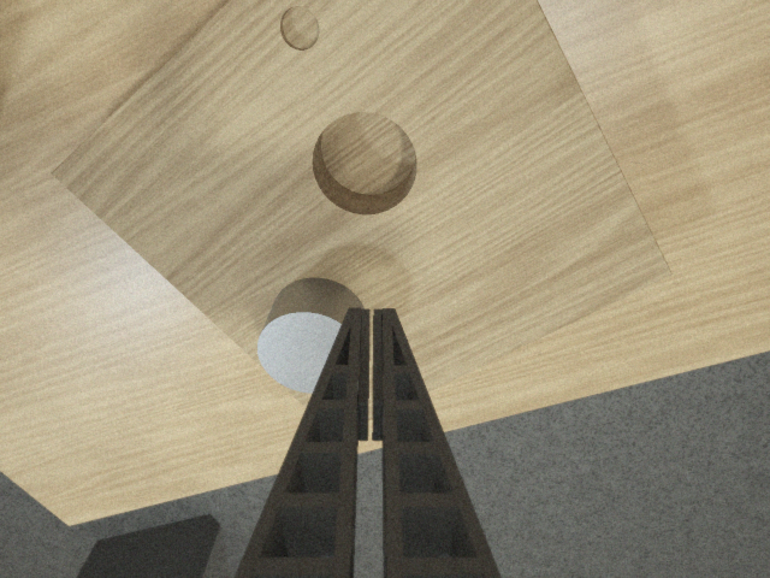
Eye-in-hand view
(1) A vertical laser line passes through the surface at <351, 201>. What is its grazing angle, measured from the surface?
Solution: around 0°
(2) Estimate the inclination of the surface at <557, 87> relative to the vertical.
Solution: around 90°
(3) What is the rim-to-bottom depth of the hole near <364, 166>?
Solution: around 2.1 centimeters
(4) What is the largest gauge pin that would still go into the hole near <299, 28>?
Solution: around 1.3 centimeters
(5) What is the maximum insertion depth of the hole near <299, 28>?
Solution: around 0.4 centimeters
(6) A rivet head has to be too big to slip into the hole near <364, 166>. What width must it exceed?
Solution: around 3.9 centimeters
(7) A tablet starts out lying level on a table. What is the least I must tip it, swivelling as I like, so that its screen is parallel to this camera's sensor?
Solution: around 33°
